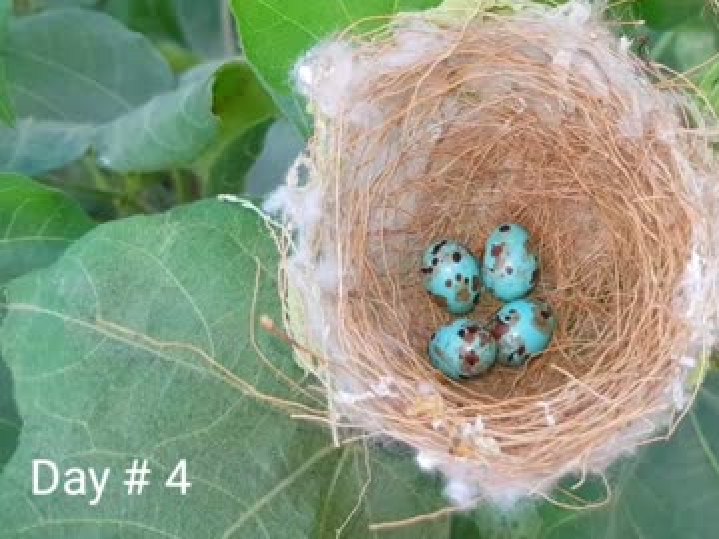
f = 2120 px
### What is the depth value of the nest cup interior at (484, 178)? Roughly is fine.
The nest cup interior at (484, 178) sits about 17 inches away.

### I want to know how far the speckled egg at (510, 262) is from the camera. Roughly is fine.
I'd say 17 inches.

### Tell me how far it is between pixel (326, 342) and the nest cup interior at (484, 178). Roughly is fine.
Estimated: 3 inches.

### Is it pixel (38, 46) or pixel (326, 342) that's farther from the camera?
The farther one is pixel (38, 46).

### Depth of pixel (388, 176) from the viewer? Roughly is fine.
Roughly 16 inches from the viewpoint.

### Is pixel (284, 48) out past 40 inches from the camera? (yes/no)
No

